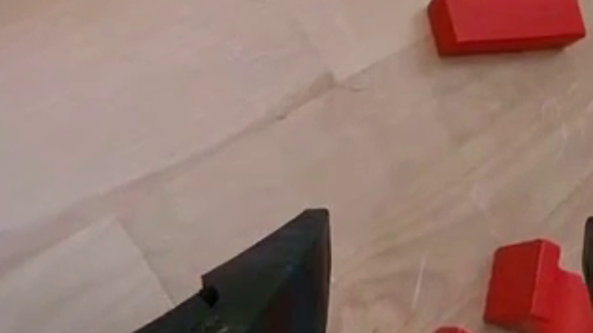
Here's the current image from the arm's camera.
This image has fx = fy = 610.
Q: Give me the depth of pixel (55, 136). Report lengths in inches. Answer in JSON.
A: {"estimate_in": 8.1}
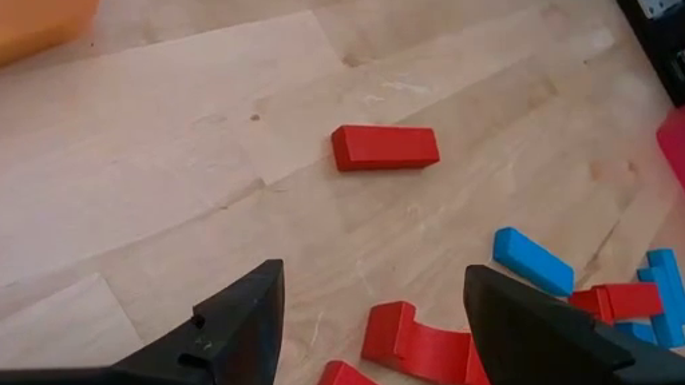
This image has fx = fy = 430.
Q: Give me the depth of pixel (629, 147). Report lengths in inches. Answer in JSON.
A: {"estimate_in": 20.0}
